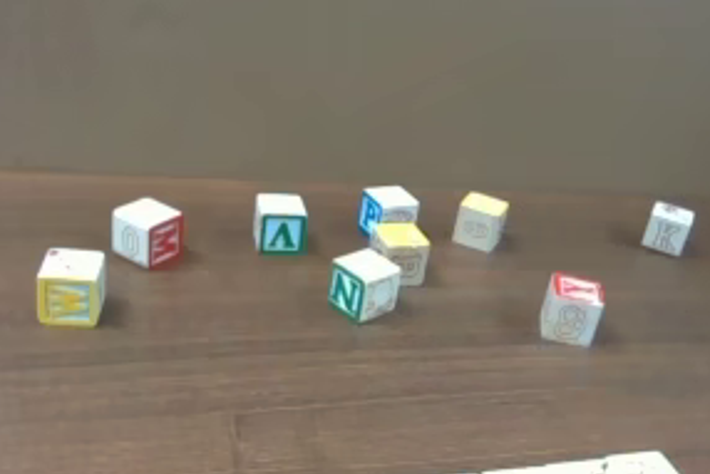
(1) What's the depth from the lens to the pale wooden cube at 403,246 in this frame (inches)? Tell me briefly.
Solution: 20 in.
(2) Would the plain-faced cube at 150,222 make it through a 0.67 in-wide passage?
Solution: no
